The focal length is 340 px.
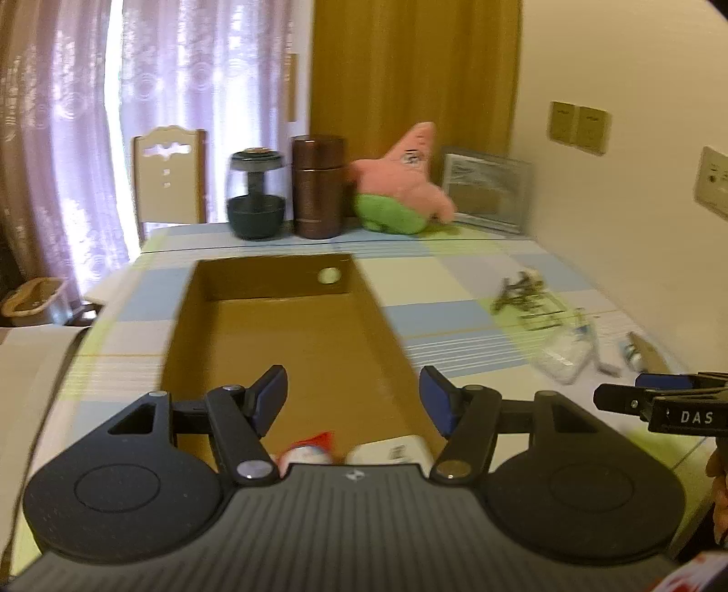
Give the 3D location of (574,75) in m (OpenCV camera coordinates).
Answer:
(0.452, -0.437, 0.488)

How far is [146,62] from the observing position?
3.353ft

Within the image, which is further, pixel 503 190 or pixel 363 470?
pixel 503 190

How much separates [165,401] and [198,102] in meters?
1.526

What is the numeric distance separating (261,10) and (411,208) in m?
1.217

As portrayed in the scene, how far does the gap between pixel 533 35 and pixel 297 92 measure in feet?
2.167

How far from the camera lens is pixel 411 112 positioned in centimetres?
66.0

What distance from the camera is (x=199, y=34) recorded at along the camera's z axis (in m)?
1.035

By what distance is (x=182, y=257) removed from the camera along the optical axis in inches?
21.53

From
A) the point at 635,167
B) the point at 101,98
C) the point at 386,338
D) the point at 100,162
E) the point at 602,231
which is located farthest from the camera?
the point at 100,162

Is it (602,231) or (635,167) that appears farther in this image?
(602,231)

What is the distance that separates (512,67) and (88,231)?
72.15 inches

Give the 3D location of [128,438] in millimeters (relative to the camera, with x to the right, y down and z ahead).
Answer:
(-52, 35, 60)

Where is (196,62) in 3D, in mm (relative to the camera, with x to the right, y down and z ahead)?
(-672, -960, 1095)

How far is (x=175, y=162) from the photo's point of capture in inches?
42.89

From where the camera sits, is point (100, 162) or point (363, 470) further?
point (100, 162)

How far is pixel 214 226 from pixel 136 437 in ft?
2.219

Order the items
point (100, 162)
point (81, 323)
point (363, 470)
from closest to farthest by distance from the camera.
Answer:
point (363, 470) → point (100, 162) → point (81, 323)

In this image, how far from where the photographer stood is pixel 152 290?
1.484 feet

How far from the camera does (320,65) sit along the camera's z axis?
22.42 inches

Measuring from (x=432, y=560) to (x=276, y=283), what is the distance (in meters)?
0.433

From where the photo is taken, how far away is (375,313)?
37.2cm

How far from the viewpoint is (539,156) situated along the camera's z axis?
2.145 ft
